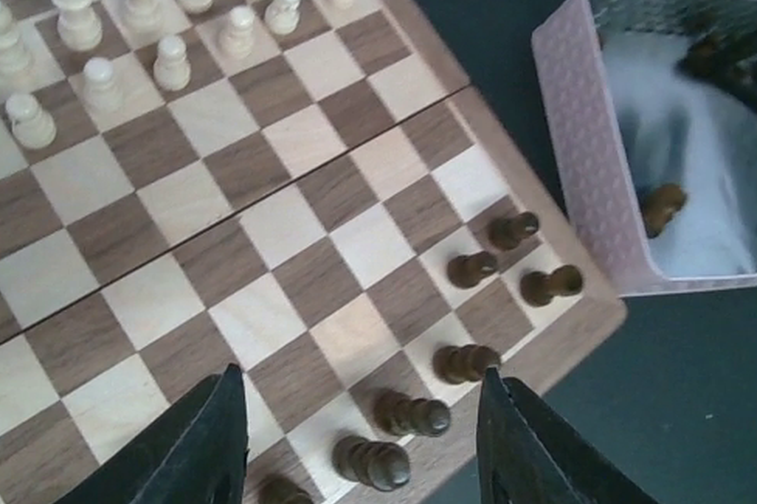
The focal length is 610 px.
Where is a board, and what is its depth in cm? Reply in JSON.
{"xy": [267, 217], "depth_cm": 26.6}
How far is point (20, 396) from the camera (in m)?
0.22
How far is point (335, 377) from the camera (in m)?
0.25
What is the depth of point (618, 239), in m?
0.30
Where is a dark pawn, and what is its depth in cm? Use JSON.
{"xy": [363, 461], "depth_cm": 21.2}
